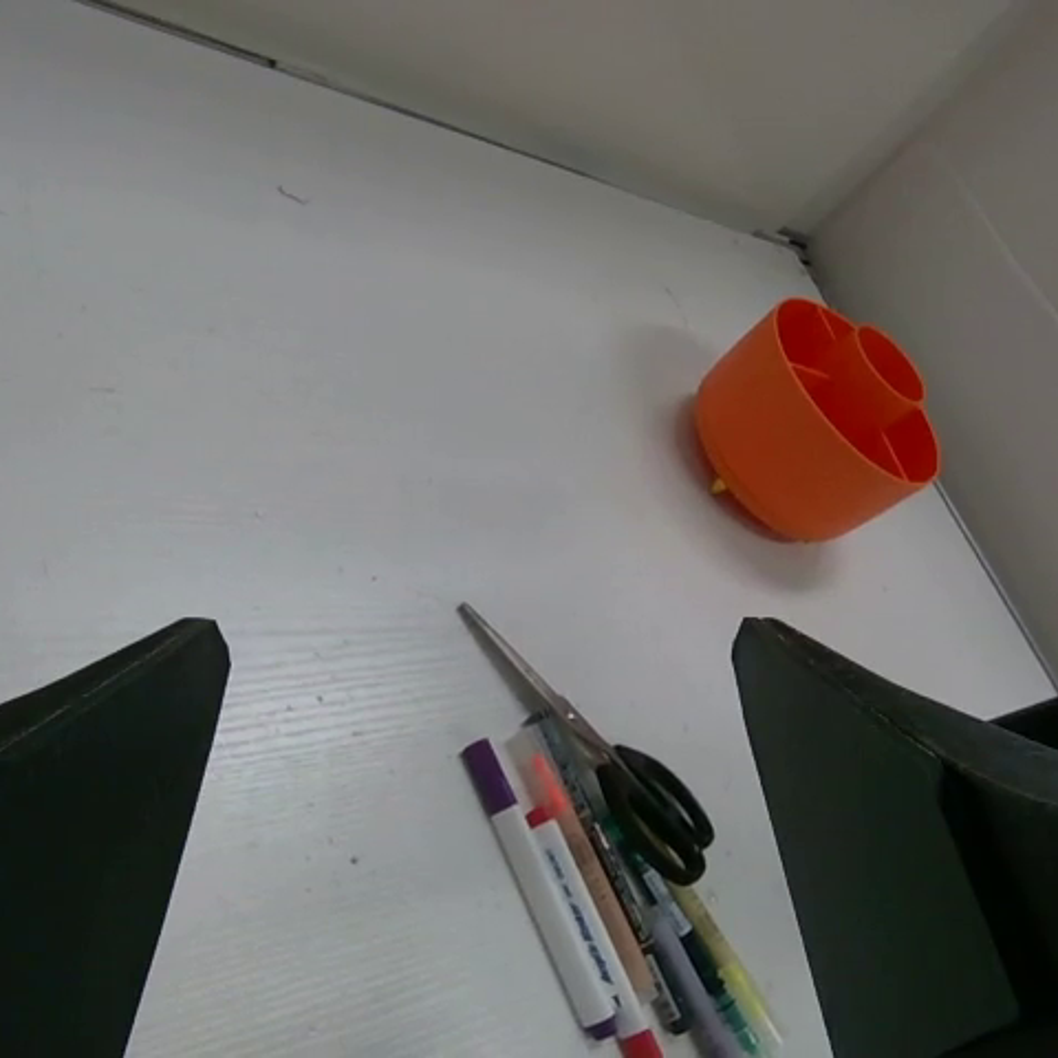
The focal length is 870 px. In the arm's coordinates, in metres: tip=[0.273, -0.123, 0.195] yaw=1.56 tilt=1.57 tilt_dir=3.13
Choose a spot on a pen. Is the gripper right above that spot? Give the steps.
Pen: pixel (580, 981)
Where the gripper would land: (183, 907)
Offset right in the picture ≈ 0.152 m
Offset up in the picture ≈ -0.007 m
Picture right, in the arm's axes = (cos(yaw), sin(yaw)) = (cos(1.56), sin(1.56)) = (0.011, 1.000)
Picture up, in the arm's axes = (-sin(yaw), cos(yaw)) = (-1.000, 0.011)
Move = offset right × picture right + offset up × picture up = 0.152 × (0.011, 1.000) + (-0.007) × (-1.000, 0.011) = (0.009, 0.152) m
Goal = tip + move = (0.273, -0.123) + (0.009, 0.152) = (0.282, 0.029) m
Length of the move = √(0.009² + 0.152²) = 0.152 m
Lined up (within 0.02 m)? 0.152 ≥ 0.02, so no
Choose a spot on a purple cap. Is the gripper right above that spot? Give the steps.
Purple cap: pixel (492, 787)
Where the gripper would land: (183, 907)
Offset right in the picture ≈ 0.111 m
Offset up in the picture ≈ 0.062 m
Picture right, in the arm's axes = (cos(yaw), sin(yaw)) = (cos(1.56), sin(1.56)) = (0.011, 1.000)
Picture up, in the arm's axes = (-sin(yaw), cos(yaw)) = (-1.000, 0.011)
Move = offset right × picture right + offset up × picture up = 0.111 × (0.011, 1.000) + 0.062 × (-1.000, 0.011) = (-0.061, 0.112) m
Goal = tip + move = (0.273, -0.123) + (-0.061, 0.112) = (0.212, -0.011) m
Length of the move = √((-0.061)² + 0.112²) = 0.128 m
Lined up (within 0.02 m)? 0.128 ≥ 0.02, so no
